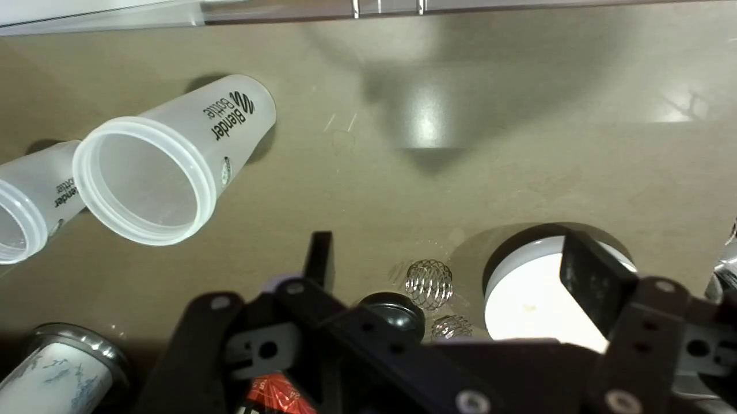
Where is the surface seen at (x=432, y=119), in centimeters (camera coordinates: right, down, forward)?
(6.2, -8.9, 42.3)

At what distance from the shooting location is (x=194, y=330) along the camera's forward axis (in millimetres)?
96

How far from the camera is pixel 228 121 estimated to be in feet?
1.117

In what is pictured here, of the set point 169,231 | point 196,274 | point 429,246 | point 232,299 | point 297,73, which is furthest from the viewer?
point 196,274

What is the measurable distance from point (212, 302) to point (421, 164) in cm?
36.5

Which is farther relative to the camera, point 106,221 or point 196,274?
point 196,274

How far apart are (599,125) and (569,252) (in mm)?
302

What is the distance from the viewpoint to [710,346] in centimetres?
11.2

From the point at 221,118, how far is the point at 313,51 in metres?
0.123

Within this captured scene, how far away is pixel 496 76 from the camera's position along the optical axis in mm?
393

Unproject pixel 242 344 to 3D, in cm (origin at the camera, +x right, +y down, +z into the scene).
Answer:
(-3.3, 3.5, 10.9)

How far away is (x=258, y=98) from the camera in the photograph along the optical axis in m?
0.405

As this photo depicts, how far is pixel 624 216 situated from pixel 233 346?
18.19 inches

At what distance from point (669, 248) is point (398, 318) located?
1.034 ft

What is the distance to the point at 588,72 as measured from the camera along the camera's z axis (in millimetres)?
380

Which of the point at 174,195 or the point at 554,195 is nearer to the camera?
the point at 174,195

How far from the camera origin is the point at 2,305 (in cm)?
66.9

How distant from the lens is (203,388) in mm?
80

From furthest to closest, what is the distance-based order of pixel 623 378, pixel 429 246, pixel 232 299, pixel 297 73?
pixel 429 246, pixel 297 73, pixel 232 299, pixel 623 378

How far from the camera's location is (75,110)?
47.0 cm

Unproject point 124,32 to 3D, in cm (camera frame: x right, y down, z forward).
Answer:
(-24.3, -17.4, 41.8)

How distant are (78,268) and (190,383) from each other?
64.8cm

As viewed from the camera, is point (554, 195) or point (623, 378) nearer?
point (623, 378)
